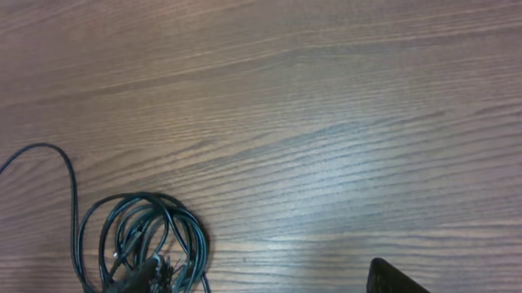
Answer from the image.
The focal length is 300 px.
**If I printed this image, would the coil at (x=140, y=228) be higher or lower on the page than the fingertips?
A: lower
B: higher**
B: higher

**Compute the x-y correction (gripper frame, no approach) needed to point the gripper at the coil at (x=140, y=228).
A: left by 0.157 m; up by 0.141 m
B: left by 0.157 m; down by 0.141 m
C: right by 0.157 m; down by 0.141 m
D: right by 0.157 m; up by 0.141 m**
B: left by 0.157 m; down by 0.141 m

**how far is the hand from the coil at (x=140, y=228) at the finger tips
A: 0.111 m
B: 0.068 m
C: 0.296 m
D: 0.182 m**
C: 0.296 m

